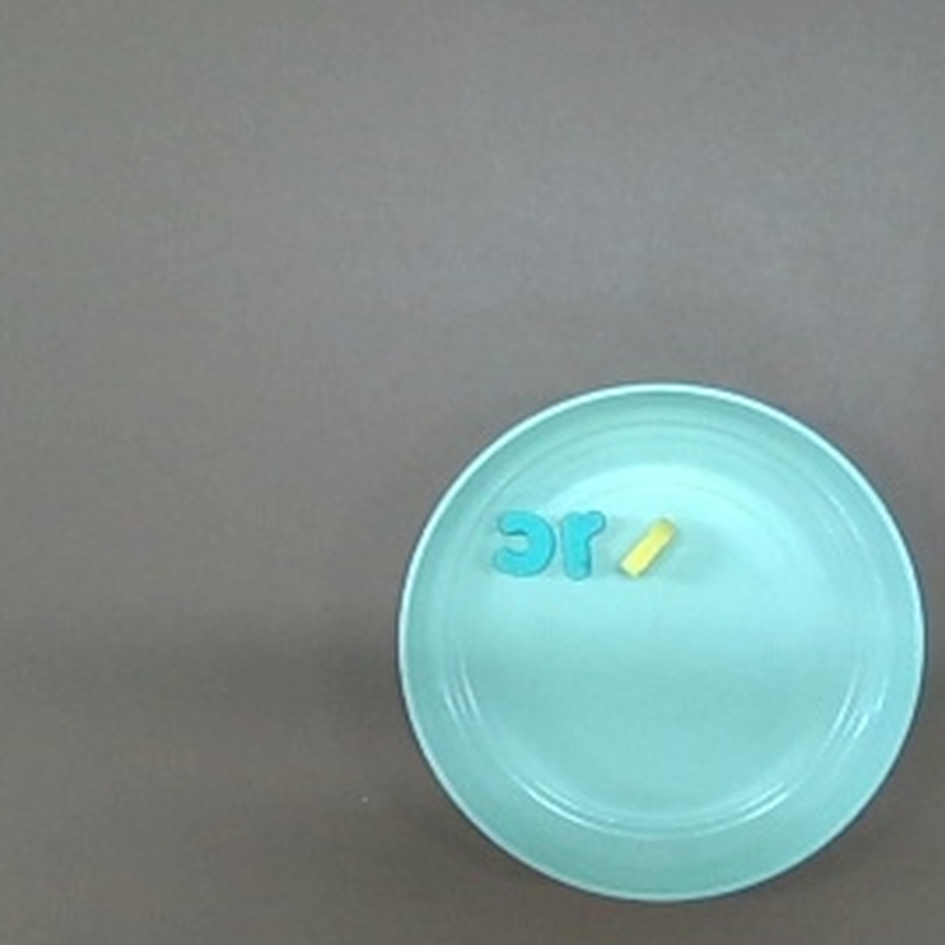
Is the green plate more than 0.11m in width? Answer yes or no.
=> Yes
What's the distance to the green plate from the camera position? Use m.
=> 0.533m
